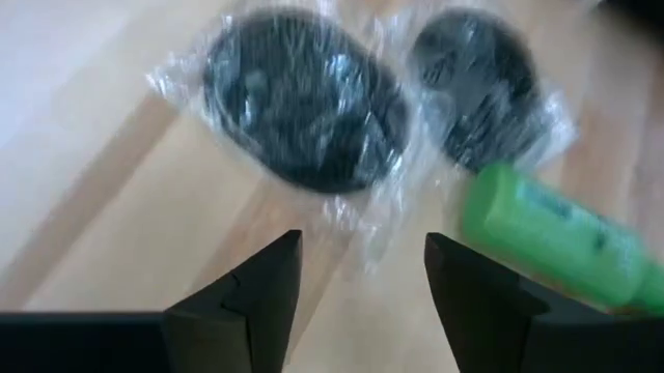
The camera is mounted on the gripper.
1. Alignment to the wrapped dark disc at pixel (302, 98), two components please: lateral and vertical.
2.3 centimeters left, then 4.1 centimeters up
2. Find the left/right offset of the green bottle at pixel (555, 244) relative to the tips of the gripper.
8.5 centimeters right
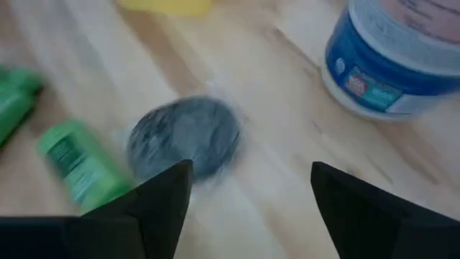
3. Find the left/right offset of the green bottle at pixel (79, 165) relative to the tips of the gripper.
12.3 centimeters left
